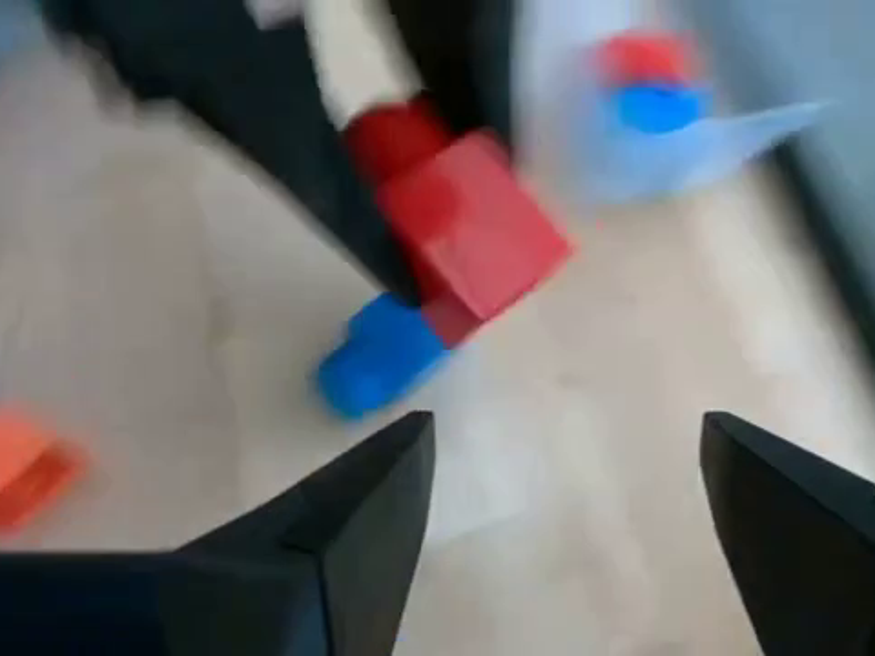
When listing objects in order starting from the image's right edge, does the orange block near (4, 471) come after or before the gripper? after
When the orange block near (4, 471) is spotted after the red block near (478, 234) during a straight side-to-side glance across the photo, toward which side, left or right, is the glance moving? left
